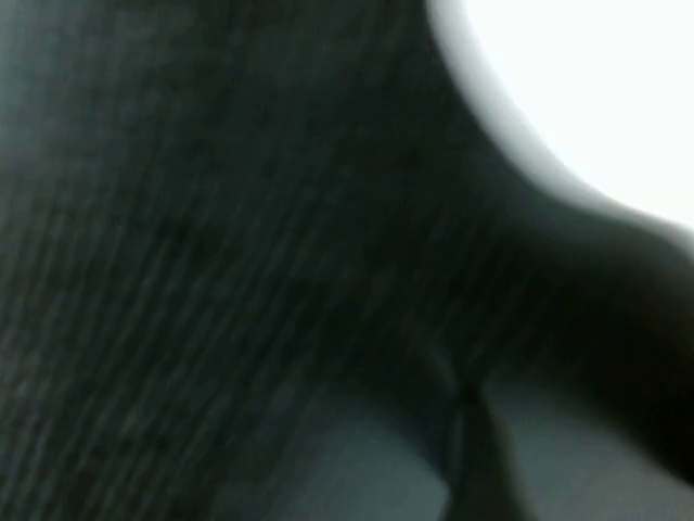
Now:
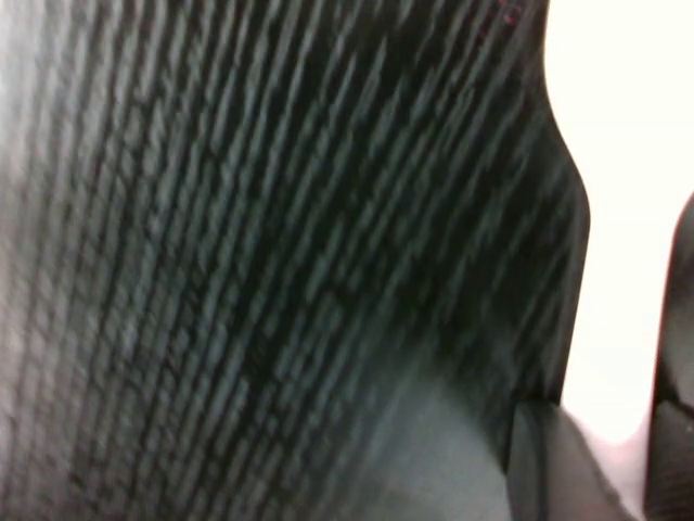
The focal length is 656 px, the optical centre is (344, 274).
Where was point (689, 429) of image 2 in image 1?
moved
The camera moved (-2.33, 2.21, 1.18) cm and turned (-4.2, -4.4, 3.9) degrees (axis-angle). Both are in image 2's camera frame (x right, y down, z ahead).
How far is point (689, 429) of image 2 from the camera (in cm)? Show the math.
Same point in image 1: it moved, so can't triangulate
Depth by eye ≈ 10.4 cm
